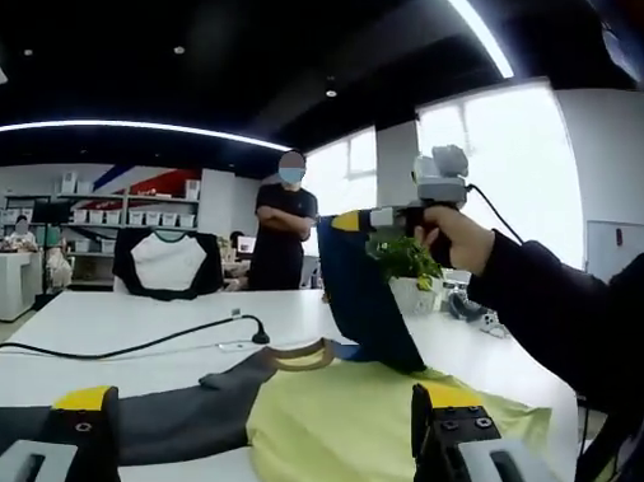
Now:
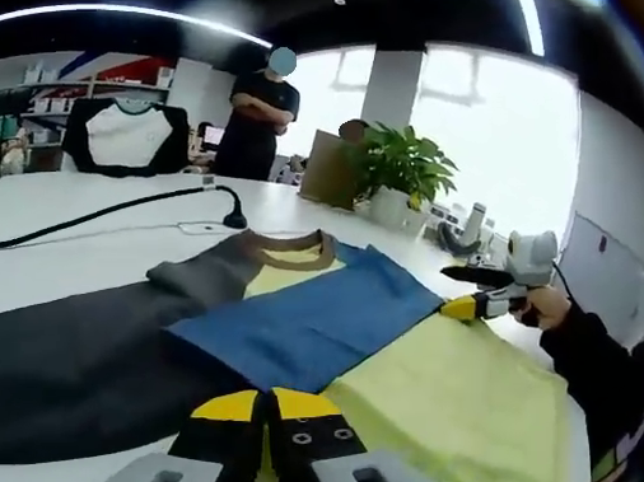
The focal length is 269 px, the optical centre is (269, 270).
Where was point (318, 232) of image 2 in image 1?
[322, 339]
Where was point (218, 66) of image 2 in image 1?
[239, 172]
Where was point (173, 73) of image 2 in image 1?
[200, 184]
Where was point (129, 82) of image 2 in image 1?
[160, 195]
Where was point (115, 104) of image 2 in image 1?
[153, 233]
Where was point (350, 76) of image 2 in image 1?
[360, 164]
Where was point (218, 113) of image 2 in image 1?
[247, 221]
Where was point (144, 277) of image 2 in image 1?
[197, 383]
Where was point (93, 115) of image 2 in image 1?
[136, 243]
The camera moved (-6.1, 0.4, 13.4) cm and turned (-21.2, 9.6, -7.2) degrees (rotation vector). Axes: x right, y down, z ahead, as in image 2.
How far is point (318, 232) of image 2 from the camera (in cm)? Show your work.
Same point in image 1: (322, 339)
Lens distortion: small
With the camera's turn undone = (322, 339) rotated by (21.2, -9.6, 7.2) degrees = (273, 241)
Shift in x = 273 - 318 = -45 px
Pixels from centre = 273 - 269 = 4 px
Depth = (focal length × move right - pixels from centre × move ahead) / shift = (269 × (-6.1) - 4 × 13.4) / (-45) = (-1640.9 - 53.6) / (-45) = -1694.5 / (-45) = 37.7 cm
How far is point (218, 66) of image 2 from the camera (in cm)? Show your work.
Same point in image 1: (239, 172)
Lens distortion: too large to triangulate
Depth by eye ≈ 396.3 cm
